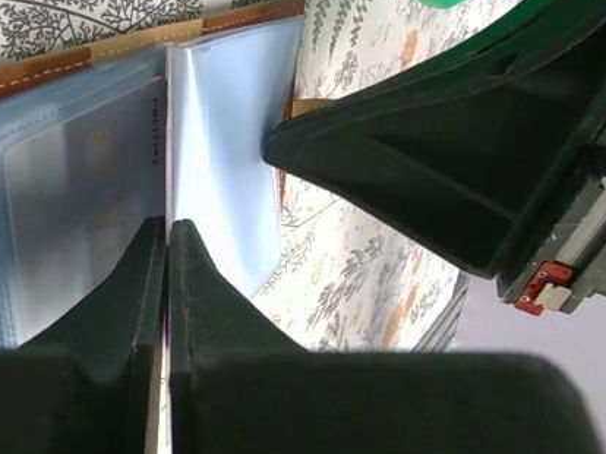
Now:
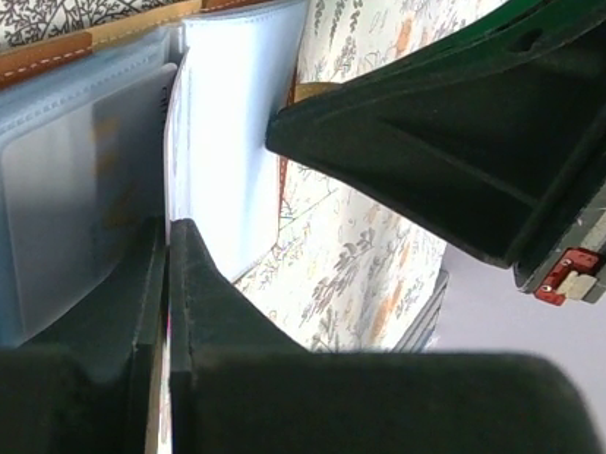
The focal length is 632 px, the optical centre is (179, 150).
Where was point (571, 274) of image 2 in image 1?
[547, 286]
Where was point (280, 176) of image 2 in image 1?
[279, 186]
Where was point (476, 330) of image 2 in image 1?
[496, 336]
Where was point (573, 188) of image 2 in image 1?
[549, 201]
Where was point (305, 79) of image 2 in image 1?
[303, 94]
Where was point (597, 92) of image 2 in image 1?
[569, 111]
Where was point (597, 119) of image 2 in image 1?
[569, 136]
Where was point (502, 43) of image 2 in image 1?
[480, 63]
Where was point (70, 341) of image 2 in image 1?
on the gripper
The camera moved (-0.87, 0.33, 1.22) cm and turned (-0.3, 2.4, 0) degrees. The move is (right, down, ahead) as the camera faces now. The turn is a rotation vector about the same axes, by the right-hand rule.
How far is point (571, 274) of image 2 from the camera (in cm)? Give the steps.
In image 1: (547, 286)
Lens distortion: small
Without the rotation = (547, 286) rotated by (0.3, -2.4, 0) degrees = (512, 279)
Shift in x = 512 − 571 = -59 px
Pixels from centre = 512 − 179 = 333 px
Depth = (focal length × move right − pixels from centre × move ahead) / shift = (632 × (-0.87) − 333 × 1.22) / (-59) = (-549.84 − 406.26) / (-59) = -956.1 / (-59) = 16.2 cm
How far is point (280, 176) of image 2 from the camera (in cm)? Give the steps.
In image 1: (279, 186)
Lens distortion: small
Without the rotation = (279, 186) rotated by (0.3, -2.4, 0) degrees = (252, 182)
Shift in x = 252 − 280 = -28 px
Pixels from centre = 252 − 179 = 73 px
Depth = (focal length × move right − pixels from centre × move ahead) / shift = (632 × (-0.87) − 73 × 1.22) / (-28) = (-549.84 − 89.06) / (-28) = -638.9 / (-28) = 22.8 cm
